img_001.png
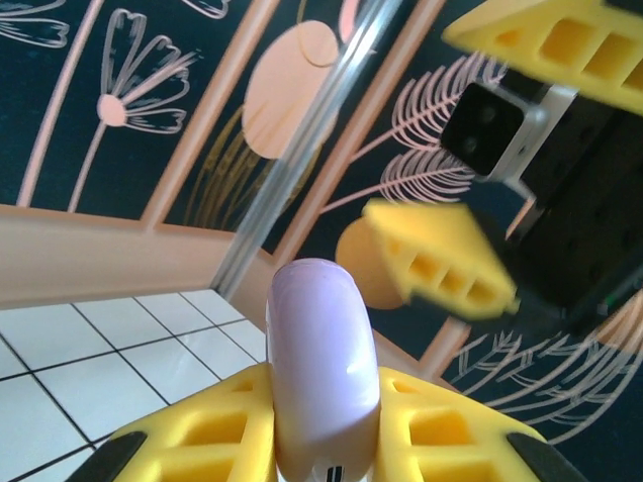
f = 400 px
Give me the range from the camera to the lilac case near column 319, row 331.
7.2 centimeters
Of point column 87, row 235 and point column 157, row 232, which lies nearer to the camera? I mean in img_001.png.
point column 87, row 235
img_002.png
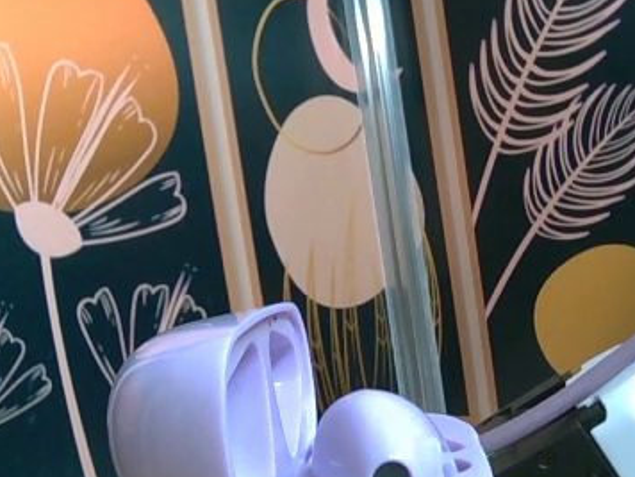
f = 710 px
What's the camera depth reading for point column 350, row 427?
6.5 centimeters
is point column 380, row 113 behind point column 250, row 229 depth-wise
yep
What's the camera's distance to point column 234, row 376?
7.0 centimeters
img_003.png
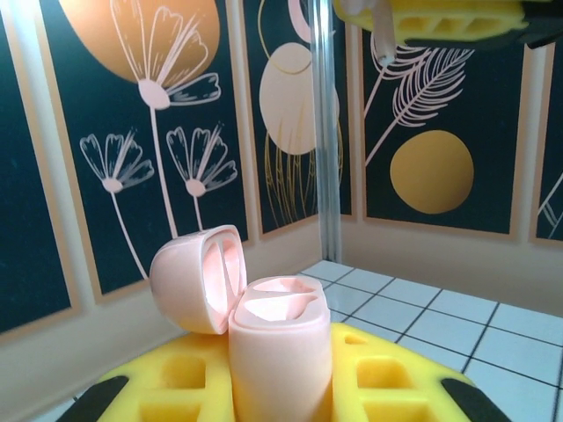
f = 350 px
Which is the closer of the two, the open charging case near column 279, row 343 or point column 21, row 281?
the open charging case near column 279, row 343
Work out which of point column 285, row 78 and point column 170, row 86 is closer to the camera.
point column 170, row 86
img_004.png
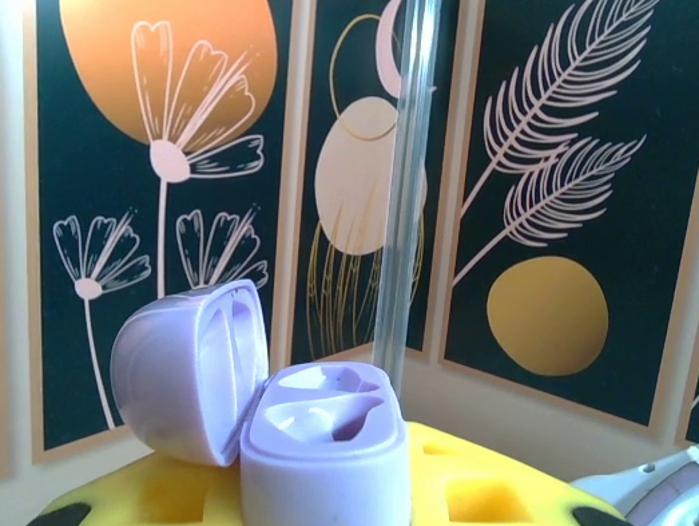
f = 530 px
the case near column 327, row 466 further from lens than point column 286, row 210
nope
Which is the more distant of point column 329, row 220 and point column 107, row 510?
point column 329, row 220
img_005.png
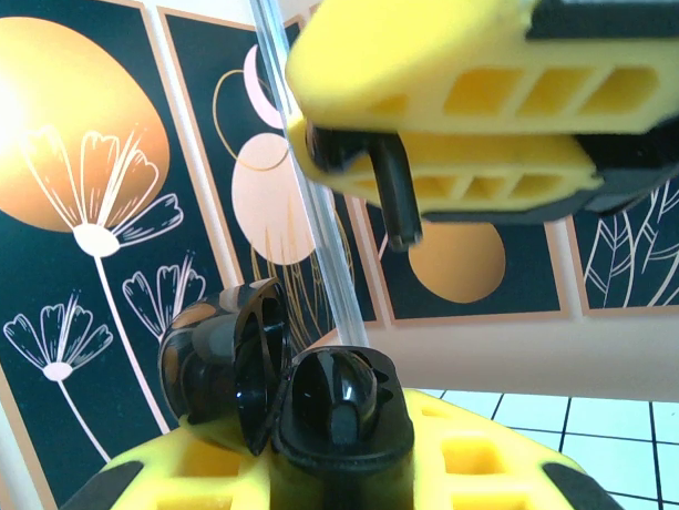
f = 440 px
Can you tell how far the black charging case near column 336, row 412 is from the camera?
6.3 centimeters
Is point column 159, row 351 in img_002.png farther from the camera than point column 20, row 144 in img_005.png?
nope
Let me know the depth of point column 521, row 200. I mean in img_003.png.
64.4 centimeters
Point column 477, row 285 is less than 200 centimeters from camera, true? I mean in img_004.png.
yep
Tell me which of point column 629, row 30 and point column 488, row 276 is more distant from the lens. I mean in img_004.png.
point column 488, row 276
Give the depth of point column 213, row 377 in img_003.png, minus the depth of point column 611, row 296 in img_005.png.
-60.4 centimeters
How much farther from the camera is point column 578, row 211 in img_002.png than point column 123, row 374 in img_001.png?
30.8 centimeters
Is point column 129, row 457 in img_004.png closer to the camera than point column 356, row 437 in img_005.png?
nope
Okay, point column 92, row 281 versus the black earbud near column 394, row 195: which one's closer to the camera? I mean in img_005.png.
the black earbud near column 394, row 195
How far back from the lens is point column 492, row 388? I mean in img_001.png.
66.2 centimeters
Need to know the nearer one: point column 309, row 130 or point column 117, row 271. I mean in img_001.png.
point column 117, row 271
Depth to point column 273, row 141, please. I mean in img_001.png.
74.4 centimeters
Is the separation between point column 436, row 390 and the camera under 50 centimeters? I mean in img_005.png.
nope
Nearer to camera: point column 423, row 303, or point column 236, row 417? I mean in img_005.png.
point column 236, row 417
